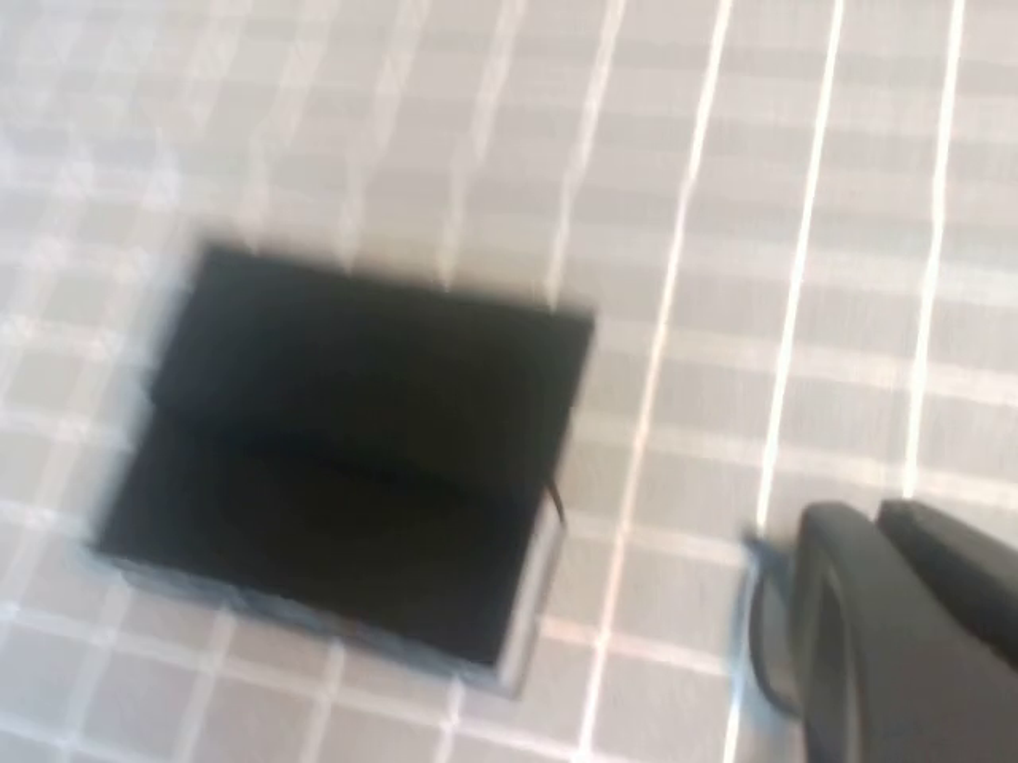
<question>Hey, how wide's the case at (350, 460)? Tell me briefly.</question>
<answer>Measured across, the case at (350, 460) comes to 16.5 centimetres.</answer>
